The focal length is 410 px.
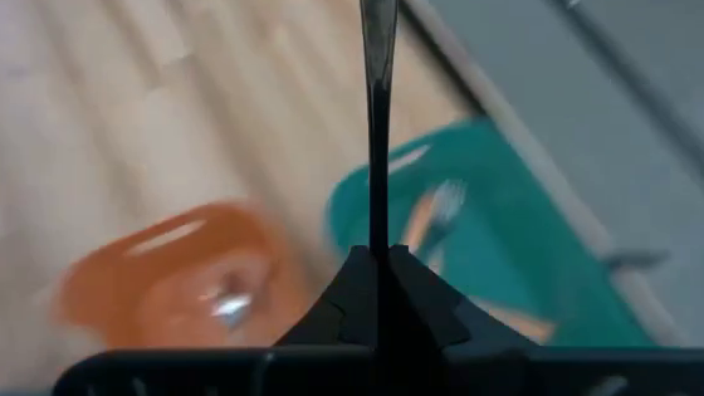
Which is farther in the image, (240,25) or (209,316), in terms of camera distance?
(240,25)

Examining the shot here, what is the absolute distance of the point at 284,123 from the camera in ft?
1.599

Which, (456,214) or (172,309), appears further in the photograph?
(456,214)

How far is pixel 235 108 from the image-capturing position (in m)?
0.489

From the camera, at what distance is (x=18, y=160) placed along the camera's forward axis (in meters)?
0.458

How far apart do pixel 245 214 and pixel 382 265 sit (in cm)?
26.3

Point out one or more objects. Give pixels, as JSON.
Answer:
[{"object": "dark fork", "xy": [379, 76]}]

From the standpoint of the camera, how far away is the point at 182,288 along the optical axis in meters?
0.427

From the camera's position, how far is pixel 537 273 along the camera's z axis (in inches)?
15.48

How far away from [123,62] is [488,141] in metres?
0.442

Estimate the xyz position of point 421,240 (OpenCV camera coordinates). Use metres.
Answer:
(0.077, 0.047, 0.453)

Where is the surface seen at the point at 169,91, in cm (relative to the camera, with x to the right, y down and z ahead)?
(-22.3, -13.0, 49.0)

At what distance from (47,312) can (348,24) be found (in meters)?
0.478

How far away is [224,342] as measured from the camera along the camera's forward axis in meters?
0.415

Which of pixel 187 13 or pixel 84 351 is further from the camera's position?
pixel 187 13

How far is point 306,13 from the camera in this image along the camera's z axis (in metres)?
0.530

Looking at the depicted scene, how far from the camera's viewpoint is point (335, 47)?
519 millimetres

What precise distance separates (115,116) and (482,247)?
45.2cm
